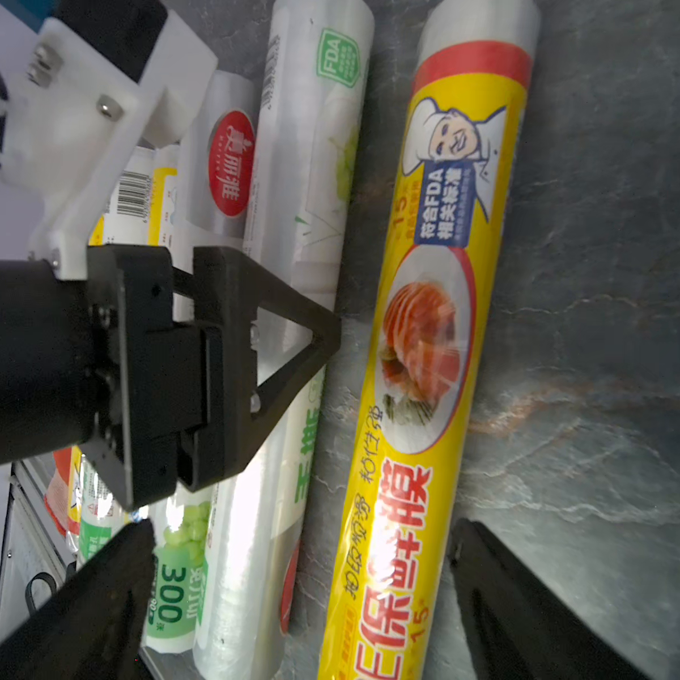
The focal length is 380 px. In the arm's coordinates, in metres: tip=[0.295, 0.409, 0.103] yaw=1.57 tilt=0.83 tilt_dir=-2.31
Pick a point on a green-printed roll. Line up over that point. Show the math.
Green-printed roll: at (173, 594)
Spot straight below the gripper: (394, 491)
Error right in the image ≈ -0.132 m
Error up in the image ≈ -0.079 m
Image right, in the arm's axes = (cos(yaw), sin(yaw)) = (cos(1.57), sin(1.57)) = (0.001, 1.000)
Image up, in the arm's axes = (-sin(yaw), cos(yaw)) = (-1.000, 0.001)
Move = error right × image right + error up × image up = -0.132 × (0.001, 1.000) + (-0.079) × (-1.000, 0.001) = (0.079, -0.132) m
Goal = tip + move = (0.295, 0.409) + (0.079, -0.132) = (0.374, 0.277) m
Length of the move = √(0.079² + (-0.132)²) = 0.154 m
Lined up before moving (within 0.02 m)? 0.154 ≥ 0.02, so no
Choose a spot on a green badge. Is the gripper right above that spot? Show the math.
Green badge: at (338, 55)
Spot straight below the gripper: (394, 491)
Error right in the image ≈ -0.024 m
Error up in the image ≈ 0.164 m
Image right, in the arm's axes = (cos(yaw), sin(yaw)) = (cos(1.57), sin(1.57)) = (0.001, 1.000)
Image up, in the arm's axes = (-sin(yaw), cos(yaw)) = (-1.000, 0.001)
Move = error right × image right + error up × image up = -0.024 × (0.001, 1.000) + 0.164 × (-1.000, 0.001) = (-0.164, -0.024) m
Goal = tip + move = (0.295, 0.409) + (-0.164, -0.024) = (0.131, 0.385) m
Length of the move = √((-0.164)² + (-0.024)²) = 0.166 m
Lined up (within 0.02 m)? 0.166 ≥ 0.02, so no
